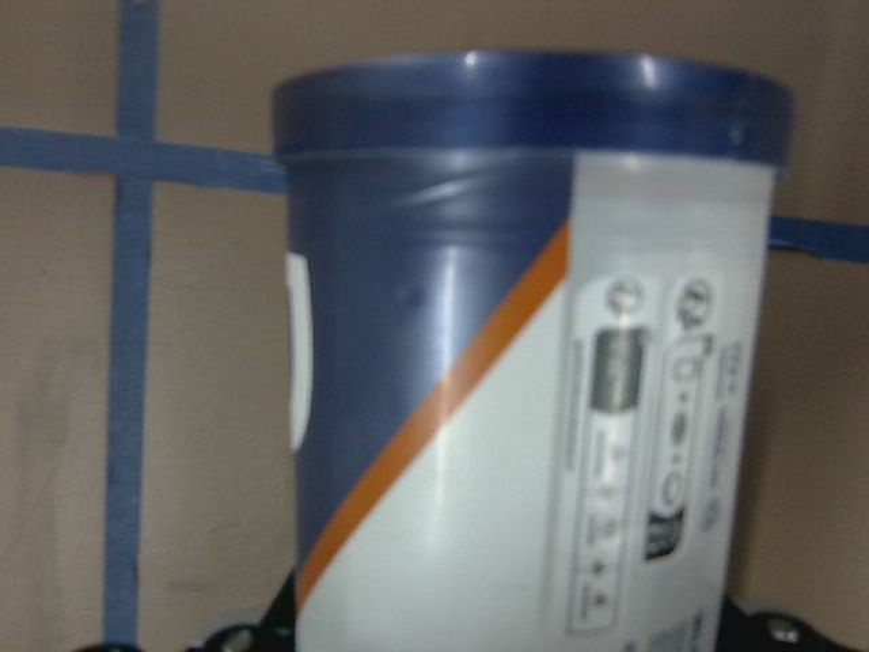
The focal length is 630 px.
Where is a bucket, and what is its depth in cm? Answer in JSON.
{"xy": [530, 230], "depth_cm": 7.4}
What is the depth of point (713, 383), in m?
0.084
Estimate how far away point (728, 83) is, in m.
0.089
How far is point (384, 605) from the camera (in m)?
0.088
